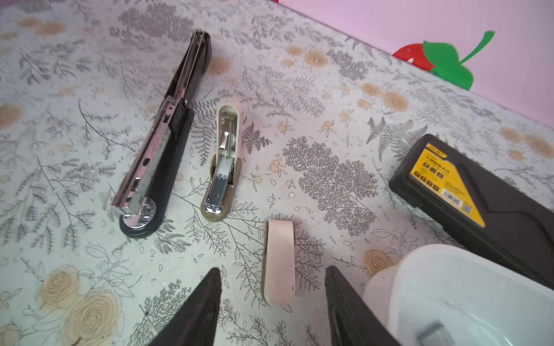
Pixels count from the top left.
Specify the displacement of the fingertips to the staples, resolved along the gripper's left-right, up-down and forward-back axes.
right by 5.3 in; down by 4.0 in; forward by 0.9 in
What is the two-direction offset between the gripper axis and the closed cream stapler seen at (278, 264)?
right by 0.2 in; down by 1.7 in
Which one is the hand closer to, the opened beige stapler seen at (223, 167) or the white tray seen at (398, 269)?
the white tray
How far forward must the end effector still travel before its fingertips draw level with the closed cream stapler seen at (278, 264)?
1.7 in
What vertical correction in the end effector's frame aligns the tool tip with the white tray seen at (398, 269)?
down by 1.0 in
